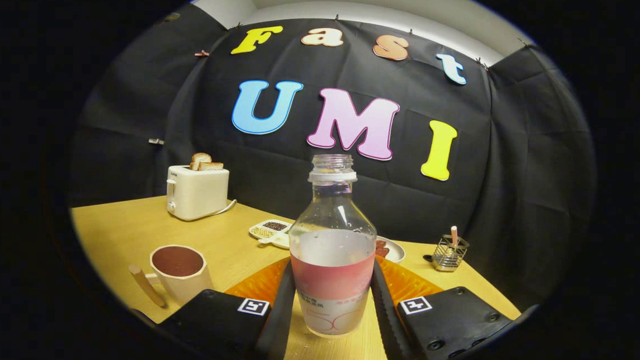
- Distance of the point at (414, 284) from the lens? (in inches) A rough figure will do. Say it as you would aloud.
- three inches
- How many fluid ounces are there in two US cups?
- There are 16 US fluid ounces in two US cups.
- Am I right that the spot at (252, 161) is closer to the camera than the spot at (316, 224), or not? Reply YES or NO.
- NO
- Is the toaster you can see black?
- No, it's white.
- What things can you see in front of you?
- I can see a clear bottle with a pink label, a mug, a toaster with bread, a small tray, a plate, a glass holding something, and colourful letters on a black curtain.
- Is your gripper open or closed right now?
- Partly open, around a bottle.
